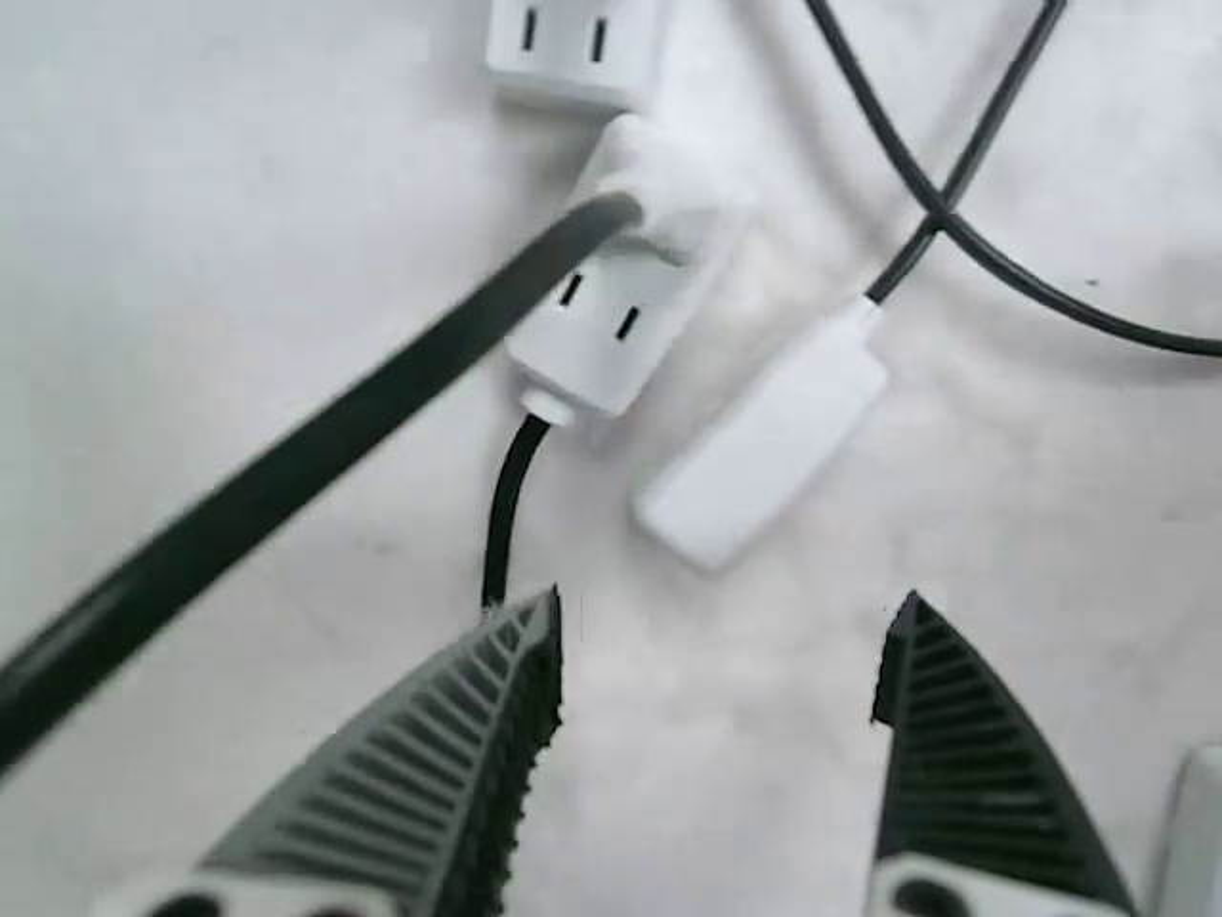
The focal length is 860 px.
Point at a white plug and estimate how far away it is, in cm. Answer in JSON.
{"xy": [558, 52], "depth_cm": 14.1}
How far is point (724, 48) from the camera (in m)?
0.158
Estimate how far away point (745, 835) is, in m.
0.204
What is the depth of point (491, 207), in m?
0.171
